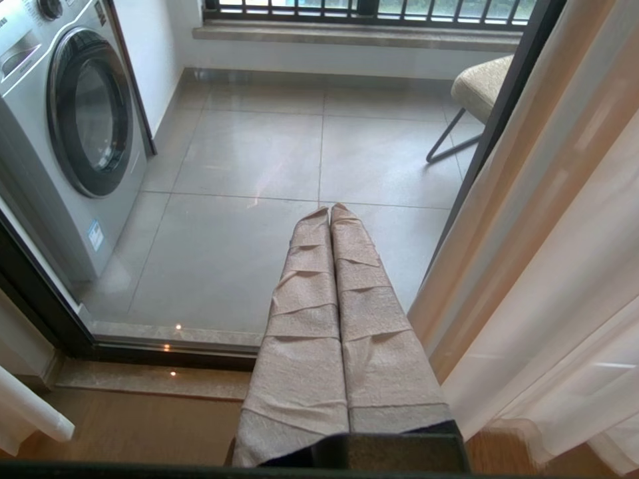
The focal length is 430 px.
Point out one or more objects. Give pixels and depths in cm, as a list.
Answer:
- wooden floor [132,426]: 104.8 cm
- stone threshold [152,379]: 112.3 cm

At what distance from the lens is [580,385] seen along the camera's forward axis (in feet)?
2.865

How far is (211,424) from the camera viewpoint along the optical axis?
1.065 metres

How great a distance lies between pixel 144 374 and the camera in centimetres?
112.9

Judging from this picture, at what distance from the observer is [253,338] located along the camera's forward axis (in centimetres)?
121.2

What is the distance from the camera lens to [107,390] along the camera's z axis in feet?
3.598

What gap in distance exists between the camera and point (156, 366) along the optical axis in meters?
1.145

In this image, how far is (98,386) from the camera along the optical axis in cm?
110.1

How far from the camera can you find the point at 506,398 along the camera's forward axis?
82.7 cm
